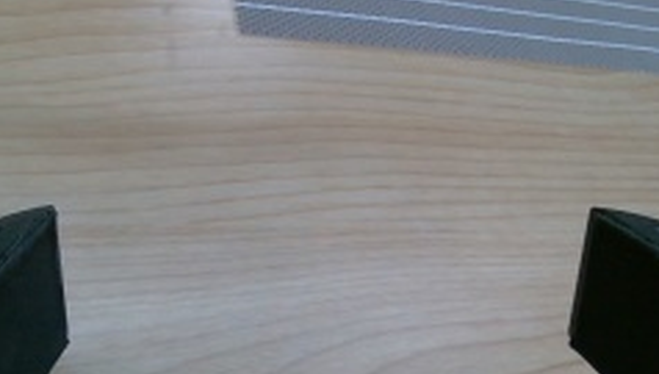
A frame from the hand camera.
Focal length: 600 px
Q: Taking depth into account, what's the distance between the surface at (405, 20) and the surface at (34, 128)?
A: 5.0 inches.
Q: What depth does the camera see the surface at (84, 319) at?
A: 4.7 inches.
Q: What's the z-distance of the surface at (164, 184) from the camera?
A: 5.6 inches.
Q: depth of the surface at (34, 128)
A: 5.4 inches.
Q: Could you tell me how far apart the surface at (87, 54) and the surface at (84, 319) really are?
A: 2.9 inches.
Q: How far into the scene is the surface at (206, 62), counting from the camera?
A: 6.6 inches.
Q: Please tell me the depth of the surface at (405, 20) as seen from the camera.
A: 8.2 inches.
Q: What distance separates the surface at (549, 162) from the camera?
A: 7.7 inches.
